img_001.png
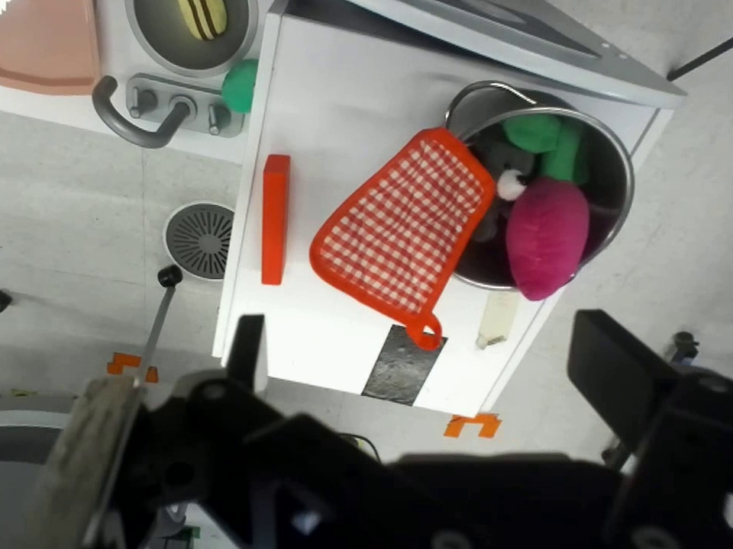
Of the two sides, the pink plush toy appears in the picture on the right.
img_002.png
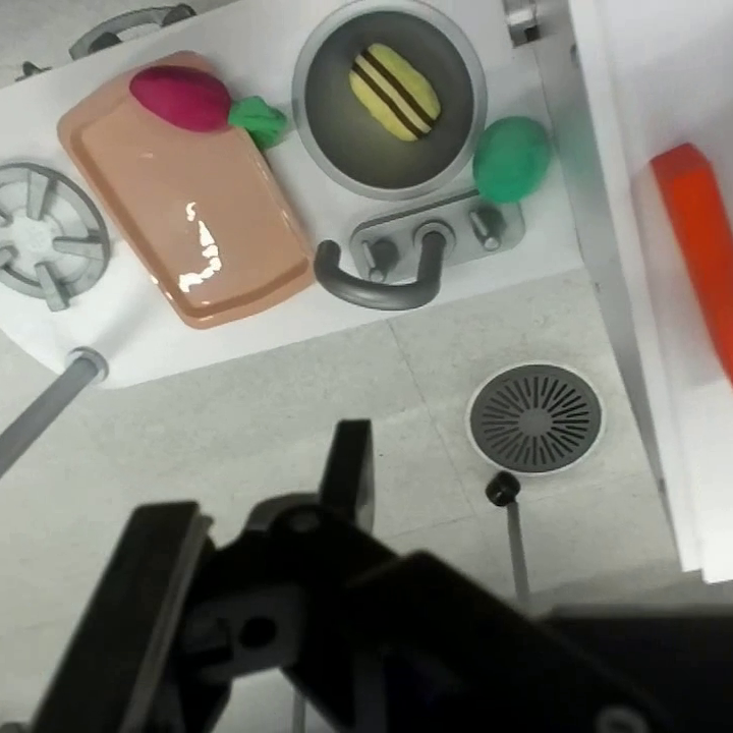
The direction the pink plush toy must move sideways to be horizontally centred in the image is right.
